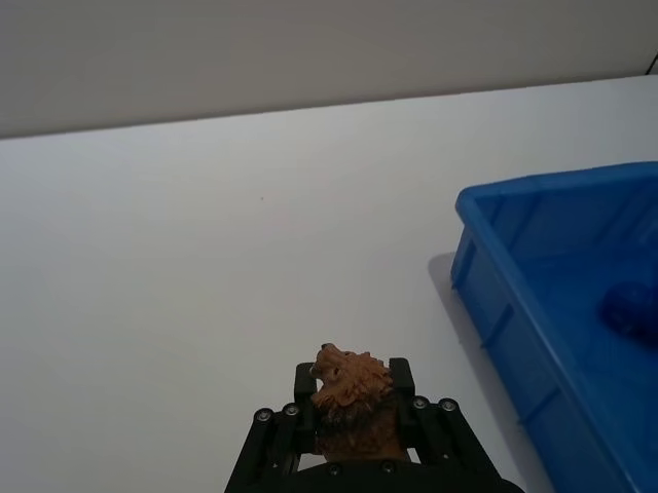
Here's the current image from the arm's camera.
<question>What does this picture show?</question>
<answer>A black gripper holds a brown animal-like figurine above a white surface, with a blue bin off to the right.</answer>
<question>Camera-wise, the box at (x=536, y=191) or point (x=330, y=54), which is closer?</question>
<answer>The box at (x=536, y=191).</answer>
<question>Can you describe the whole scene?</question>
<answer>A mostly bare white surface stretches back to a plain, light-coloured wall. At the bottom, a black gripper holds a brown figurine that looks like an animal with a shaggy mane. On the right, partly out of view, is an open blue bin with a dark blue object inside.</answer>
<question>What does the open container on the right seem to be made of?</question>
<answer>It seems to be made of plastic.</answer>
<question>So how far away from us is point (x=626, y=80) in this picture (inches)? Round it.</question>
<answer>19 inches.</answer>
